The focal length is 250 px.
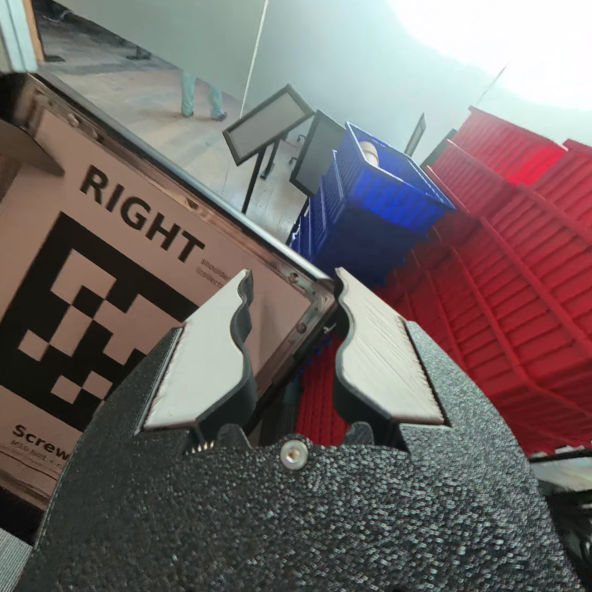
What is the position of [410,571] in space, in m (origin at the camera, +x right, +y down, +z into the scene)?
(0.018, 0.042, 0.038)

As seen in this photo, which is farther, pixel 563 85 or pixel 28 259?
pixel 563 85

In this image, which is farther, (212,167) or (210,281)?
(212,167)

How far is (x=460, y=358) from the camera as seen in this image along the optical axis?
0.525 metres

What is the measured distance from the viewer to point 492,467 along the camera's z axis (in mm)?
54

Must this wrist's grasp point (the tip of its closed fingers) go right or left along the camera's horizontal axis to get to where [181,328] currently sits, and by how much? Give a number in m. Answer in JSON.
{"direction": "left", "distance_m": 0.041}

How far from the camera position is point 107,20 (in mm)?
1011

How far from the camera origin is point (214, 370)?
75 millimetres

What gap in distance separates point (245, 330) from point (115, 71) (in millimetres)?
4804

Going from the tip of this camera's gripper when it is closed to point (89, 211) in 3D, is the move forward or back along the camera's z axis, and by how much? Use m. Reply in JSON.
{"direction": "forward", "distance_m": 0.020}

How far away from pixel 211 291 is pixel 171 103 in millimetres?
4291

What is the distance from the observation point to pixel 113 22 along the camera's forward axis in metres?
1.012

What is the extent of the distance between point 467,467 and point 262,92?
1.455m

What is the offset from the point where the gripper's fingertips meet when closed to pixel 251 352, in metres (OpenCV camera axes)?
(-0.031, 0.053, 0.019)

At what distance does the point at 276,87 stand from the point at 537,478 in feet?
9.163

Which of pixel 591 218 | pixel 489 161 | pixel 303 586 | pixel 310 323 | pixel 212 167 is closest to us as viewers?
pixel 303 586

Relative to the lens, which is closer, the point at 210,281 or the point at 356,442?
the point at 356,442

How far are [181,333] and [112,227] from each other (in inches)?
5.42

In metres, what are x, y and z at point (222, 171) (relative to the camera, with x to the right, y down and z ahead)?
(-0.775, -1.308, 2.617)

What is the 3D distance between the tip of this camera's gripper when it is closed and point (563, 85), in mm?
1646

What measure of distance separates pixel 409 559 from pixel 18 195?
0.271m

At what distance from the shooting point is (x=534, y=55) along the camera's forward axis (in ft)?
3.200

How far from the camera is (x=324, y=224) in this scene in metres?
0.703

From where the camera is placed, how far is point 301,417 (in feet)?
3.941

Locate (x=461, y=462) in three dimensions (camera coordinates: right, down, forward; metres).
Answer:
(0.036, 0.036, 0.054)

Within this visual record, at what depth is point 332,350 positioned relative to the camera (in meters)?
1.134

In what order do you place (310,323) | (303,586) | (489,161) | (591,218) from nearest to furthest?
(303,586)
(310,323)
(591,218)
(489,161)
